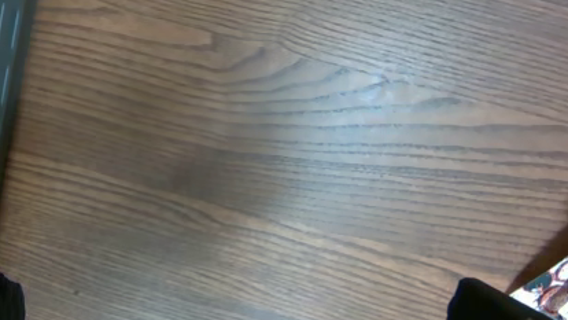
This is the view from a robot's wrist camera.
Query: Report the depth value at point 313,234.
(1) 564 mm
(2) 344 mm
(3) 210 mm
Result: (2) 344 mm
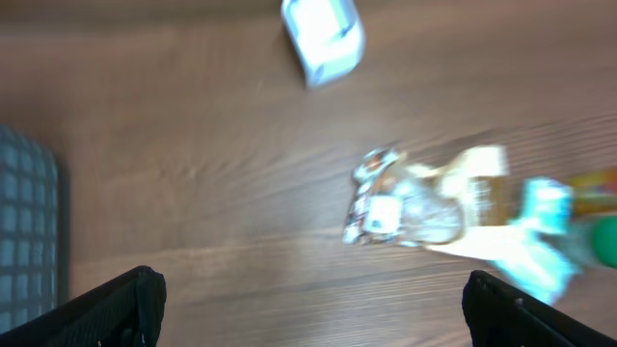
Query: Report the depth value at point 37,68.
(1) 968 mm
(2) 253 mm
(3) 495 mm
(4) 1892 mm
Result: (3) 495 mm
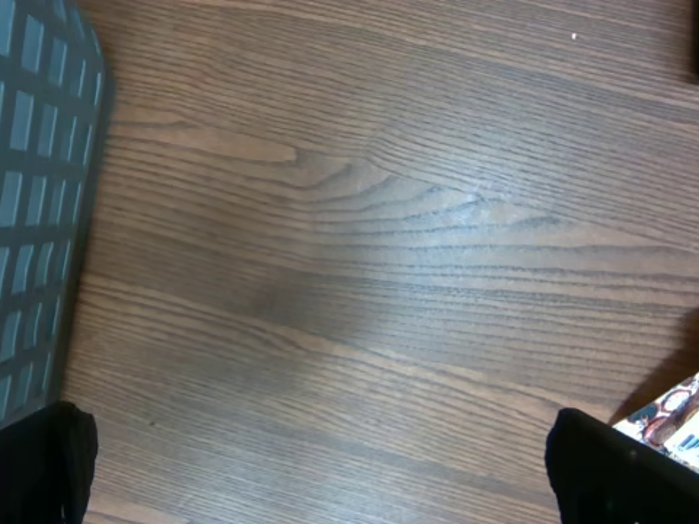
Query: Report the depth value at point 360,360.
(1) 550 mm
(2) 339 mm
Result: (2) 339 mm
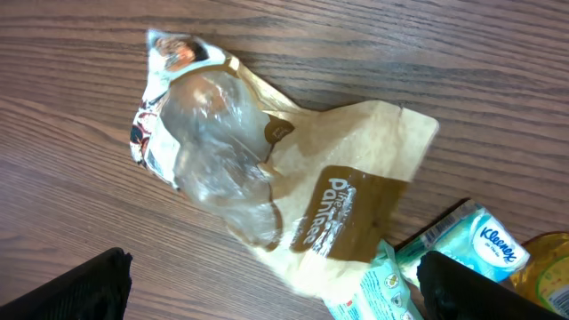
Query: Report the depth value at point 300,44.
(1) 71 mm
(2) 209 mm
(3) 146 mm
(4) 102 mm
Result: (2) 209 mm
